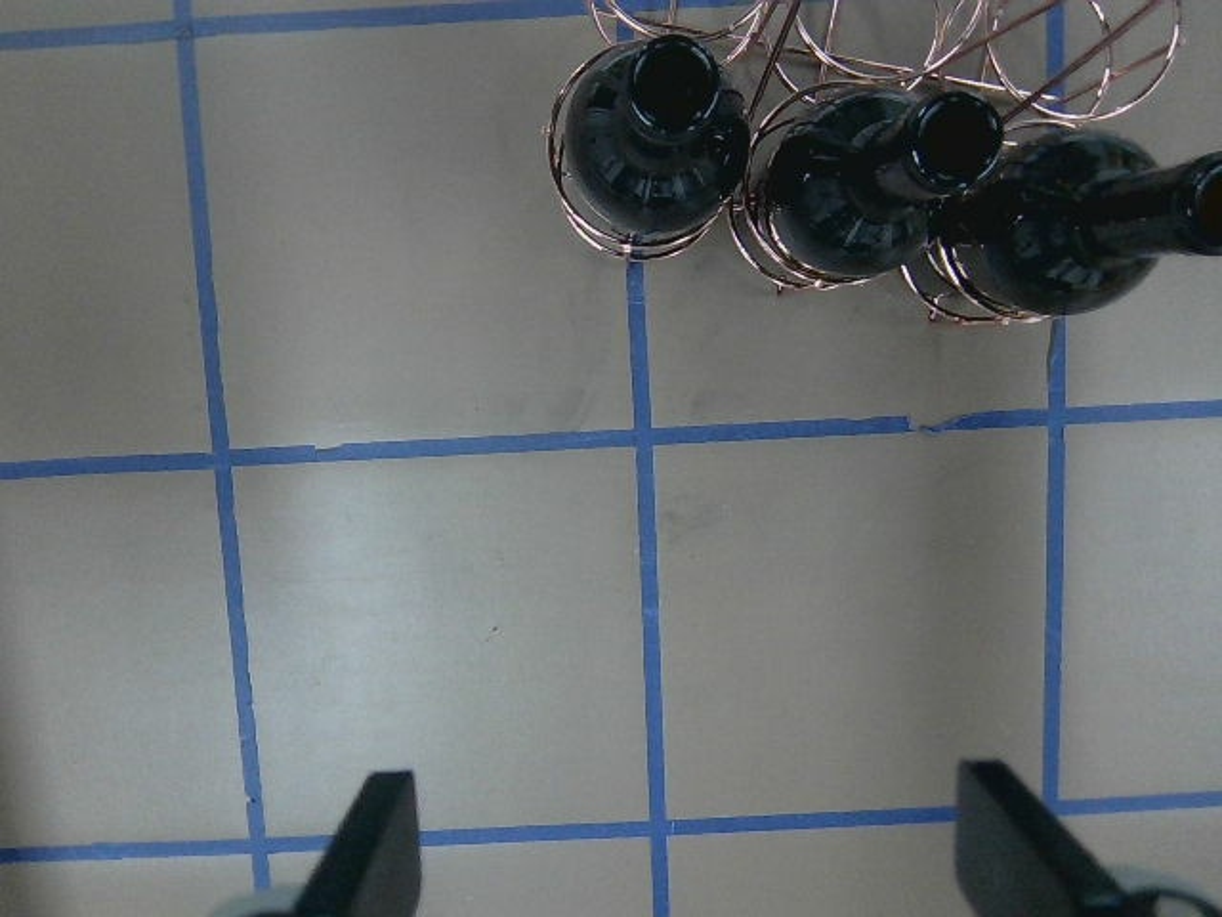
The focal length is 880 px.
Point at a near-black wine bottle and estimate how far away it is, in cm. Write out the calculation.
Position in the image: (1075, 218)
Opposite edges: (1079, 130), (1079, 312)
Size in pixels = 312 − 130 = 182 px
Physical size ≈ 6.8 cm
Depth = focal length × physical size ÷ size in pixels = 880 × 6.8 ÷ 182 = 32.9 cm
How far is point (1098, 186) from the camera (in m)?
0.30
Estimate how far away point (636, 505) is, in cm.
51.1
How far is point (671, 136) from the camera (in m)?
0.26
